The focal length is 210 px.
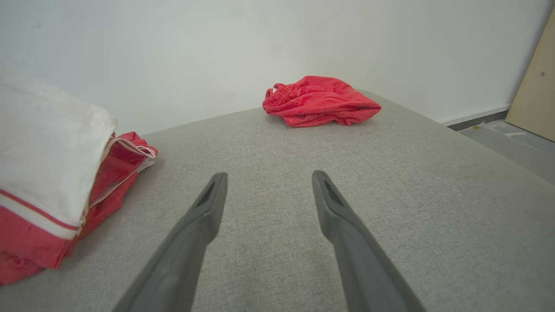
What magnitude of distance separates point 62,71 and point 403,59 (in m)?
0.928

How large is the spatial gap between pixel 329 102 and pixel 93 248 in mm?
331

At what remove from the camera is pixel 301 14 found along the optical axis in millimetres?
528

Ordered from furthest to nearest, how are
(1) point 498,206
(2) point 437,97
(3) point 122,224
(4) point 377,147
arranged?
(2) point 437,97
(4) point 377,147
(3) point 122,224
(1) point 498,206

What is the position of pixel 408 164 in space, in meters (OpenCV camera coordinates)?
(0.149, -0.008, 0.238)

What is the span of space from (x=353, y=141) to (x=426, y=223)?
0.458 ft

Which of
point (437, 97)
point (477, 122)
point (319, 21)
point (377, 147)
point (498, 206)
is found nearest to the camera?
point (498, 206)

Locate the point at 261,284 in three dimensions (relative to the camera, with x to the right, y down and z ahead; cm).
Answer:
(-1.3, 8.5, 15.8)

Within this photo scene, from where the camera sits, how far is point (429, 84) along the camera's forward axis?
0.707 meters

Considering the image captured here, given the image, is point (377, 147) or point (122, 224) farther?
point (377, 147)

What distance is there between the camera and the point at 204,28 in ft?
1.631

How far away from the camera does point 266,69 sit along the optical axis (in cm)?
57.6

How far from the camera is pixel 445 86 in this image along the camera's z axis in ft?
2.378

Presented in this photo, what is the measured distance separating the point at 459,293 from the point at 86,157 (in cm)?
32.5

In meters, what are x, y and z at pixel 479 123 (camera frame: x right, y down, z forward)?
(0.844, -0.205, 0.848)

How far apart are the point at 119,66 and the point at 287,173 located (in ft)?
1.752

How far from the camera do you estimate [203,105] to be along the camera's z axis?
586mm

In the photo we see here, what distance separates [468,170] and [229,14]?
0.565 metres

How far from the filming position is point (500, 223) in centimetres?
16.6

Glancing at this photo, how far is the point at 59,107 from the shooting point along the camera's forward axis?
0.624 ft

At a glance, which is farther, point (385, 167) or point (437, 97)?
point (437, 97)

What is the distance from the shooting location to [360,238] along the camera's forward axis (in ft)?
0.235

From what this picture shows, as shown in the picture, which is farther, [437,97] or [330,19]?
[437,97]
